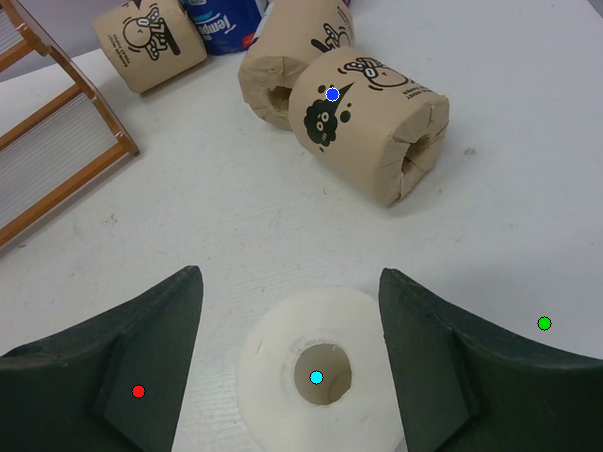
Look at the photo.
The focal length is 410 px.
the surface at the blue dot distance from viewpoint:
342 mm.
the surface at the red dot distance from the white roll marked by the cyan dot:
179 mm.
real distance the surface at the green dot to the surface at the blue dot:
246 mm.
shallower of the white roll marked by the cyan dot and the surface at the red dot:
The surface at the red dot.
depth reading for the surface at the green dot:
312 mm.
